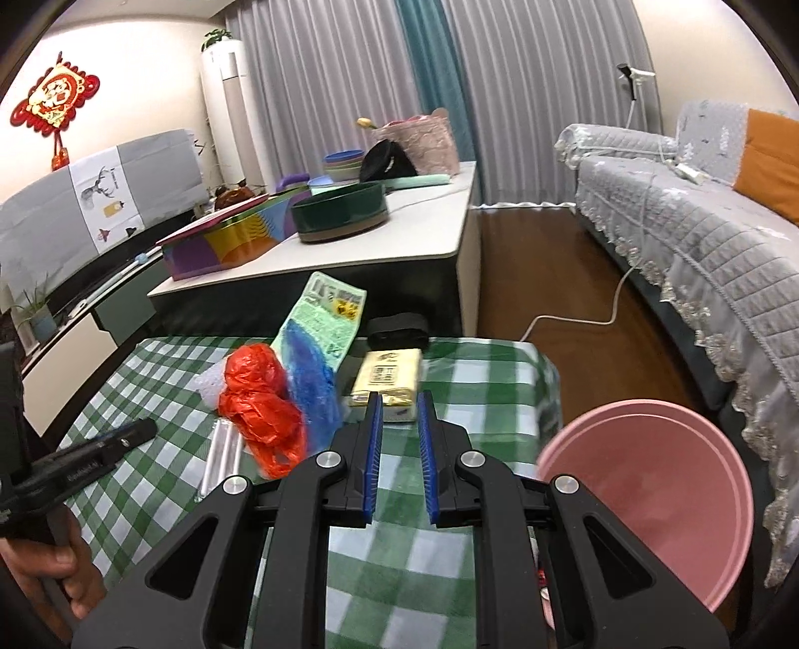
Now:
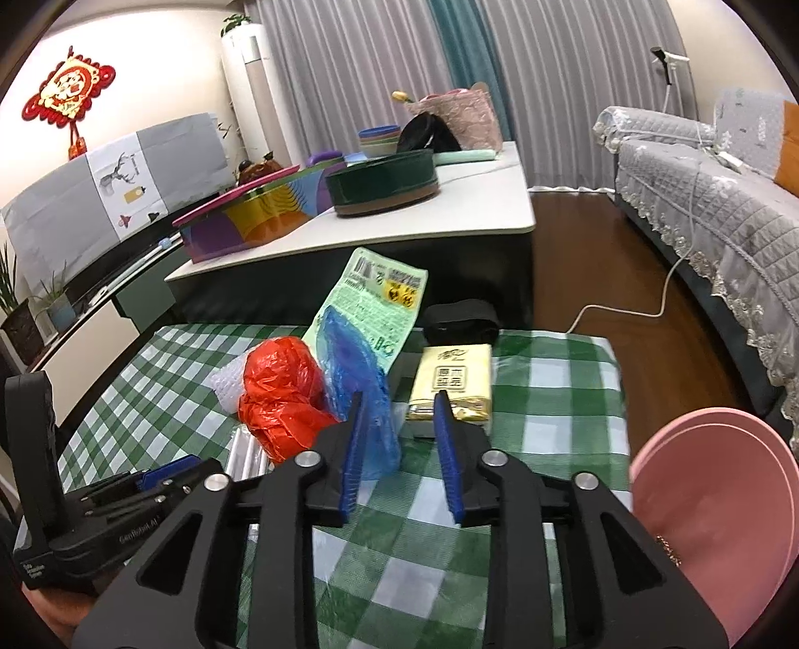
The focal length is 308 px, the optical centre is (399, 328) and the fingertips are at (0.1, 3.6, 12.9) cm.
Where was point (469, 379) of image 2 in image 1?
[399, 375]
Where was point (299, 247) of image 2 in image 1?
[267, 270]
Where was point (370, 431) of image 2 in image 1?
[320, 415]
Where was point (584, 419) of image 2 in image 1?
[497, 407]
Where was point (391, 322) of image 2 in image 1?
[339, 332]
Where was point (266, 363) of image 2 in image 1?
[242, 362]
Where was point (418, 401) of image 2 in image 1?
[358, 392]
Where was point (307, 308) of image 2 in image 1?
[275, 321]
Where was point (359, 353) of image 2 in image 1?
[314, 356]
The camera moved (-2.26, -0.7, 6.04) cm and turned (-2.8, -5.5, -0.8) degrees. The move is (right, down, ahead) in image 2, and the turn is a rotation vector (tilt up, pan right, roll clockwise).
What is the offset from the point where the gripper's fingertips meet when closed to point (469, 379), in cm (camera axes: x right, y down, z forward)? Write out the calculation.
In image 1: (399, 375)
Lens distortion: small
Without the rotation = (399, 375) rotated by (2.8, 5.5, 0.8) degrees = (428, 360)
Shift in x = 428 - 469 = -41 px
Pixels from centre = 428 - 399 = 29 px
Depth = (focal length * move right - pixels from centre * move ahead) / shift = (308 * (-2.26) - 29 * 6.04) / (-41) = (-696.08 - 175.16) / (-41) = -871.24 / (-41) = 21.2 cm
Right of the camera ~ 5.0 cm
Down from the camera ~ 3.6 cm
Offset = (right, down, depth) - fingertips = (5.0, 3.6, 21.2) - (0.1, 3.6, 12.9) = (4.9, 0.0, 8.3) cm
Between the fingers? no
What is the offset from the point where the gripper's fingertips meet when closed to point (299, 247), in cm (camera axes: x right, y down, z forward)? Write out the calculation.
In image 1: (267, 270)
Lens distortion: small
Without the rotation = (267, 270) rotated by (2.8, 5.5, 0.8) degrees = (300, 255)
Shift in y = 255 - 247 = 8 px, too small to triangulate
Depth by eye ~ 30.4 cm
Right of the camera ~ -10.5 cm
Down from the camera ~ -8.5 cm
Offset = (right, down, depth) - fingertips = (-10.5, -8.5, 30.4) - (0.1, 3.6, 12.9) = (-10.6, -12.1, 17.5) cm
Between the fingers? no
